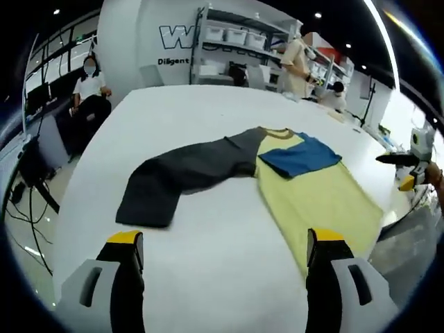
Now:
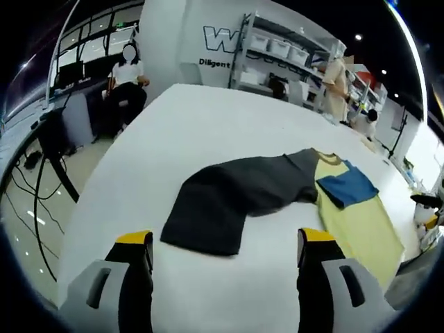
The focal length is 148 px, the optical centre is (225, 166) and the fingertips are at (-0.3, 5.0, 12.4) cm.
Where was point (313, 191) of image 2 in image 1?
[249, 165]
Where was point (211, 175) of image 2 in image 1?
[149, 166]
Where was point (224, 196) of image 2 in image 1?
[160, 181]
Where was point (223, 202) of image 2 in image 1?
[161, 187]
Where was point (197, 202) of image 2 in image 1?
[140, 190]
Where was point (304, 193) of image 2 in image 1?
[239, 168]
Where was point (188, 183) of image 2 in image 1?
[133, 176]
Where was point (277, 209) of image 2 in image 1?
[210, 187]
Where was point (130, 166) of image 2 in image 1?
[94, 171]
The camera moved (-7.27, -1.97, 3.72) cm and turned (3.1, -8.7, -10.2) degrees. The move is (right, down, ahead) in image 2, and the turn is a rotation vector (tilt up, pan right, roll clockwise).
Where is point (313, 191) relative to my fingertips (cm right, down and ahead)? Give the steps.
Same point in image 1: (249, 165)
Lens distortion: too large to triangulate
Depth by eye: about 22.6 cm
Right of the camera: about 15.5 cm
Down from the camera: about 4.3 cm
Offset = (right, down, depth) - fingertips = (15.5, 4.3, 22.6) - (-0.3, 5.0, 12.4) = (15.8, -0.7, 10.2) cm
Is that point where the fingertips would close? no
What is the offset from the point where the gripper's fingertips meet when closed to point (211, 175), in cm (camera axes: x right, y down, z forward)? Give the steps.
Same point in image 1: (149, 166)
Lens distortion: too large to triangulate
Depth by eye: about 21.1 cm
Right of the camera = (x - centre x) * depth / focal length = (211 - 225) * 21.1 / 148 = -2.0 cm
Down from the camera = (y - centre y) * depth / focal length = (175 - 166) * 21.1 / 148 = 1.3 cm
Offset = (right, down, depth) - fingertips = (-2.0, 1.3, 21.1) - (-0.3, 5.0, 12.4) = (-1.7, -3.7, 8.7) cm
Is that point where the fingertips would close? no
